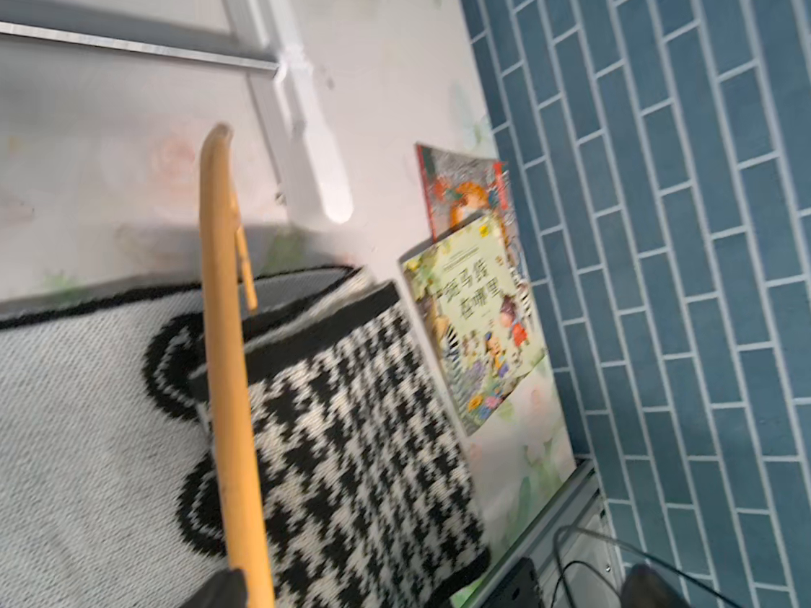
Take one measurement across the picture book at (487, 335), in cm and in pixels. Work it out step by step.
Actual span: about 18.6 cm
Edges: (448, 234), (509, 393)
Span in the image = sqrt((509 - 448)^2 + (393 - 234)^2) = 170 px
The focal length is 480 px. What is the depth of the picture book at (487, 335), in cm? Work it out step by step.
Distance from the camera = focal length * actual span / span in the image = 480 * 18.6 / 170 = 52.5 cm
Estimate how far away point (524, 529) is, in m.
0.56
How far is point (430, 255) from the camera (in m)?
0.49
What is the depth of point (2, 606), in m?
0.21
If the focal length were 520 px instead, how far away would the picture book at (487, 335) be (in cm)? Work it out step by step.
Distance from the camera = focal length * actual span / span in the image = 520 * 18.6 / 170 = 56.9 cm
